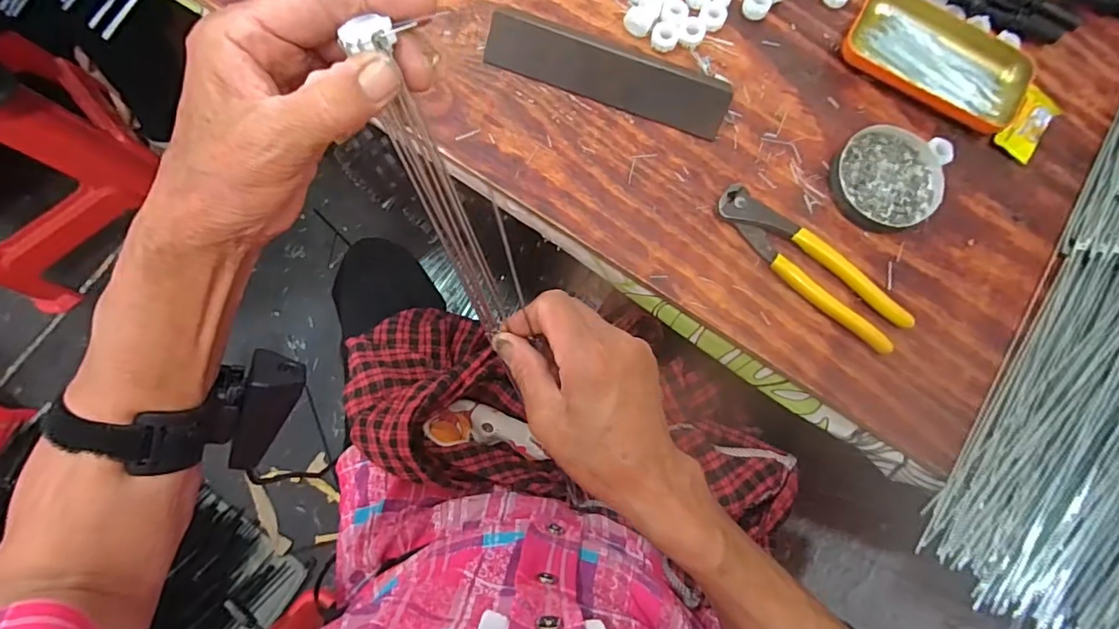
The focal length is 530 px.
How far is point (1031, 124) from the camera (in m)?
0.422
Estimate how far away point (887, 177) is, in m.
0.410
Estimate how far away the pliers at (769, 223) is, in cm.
40.2
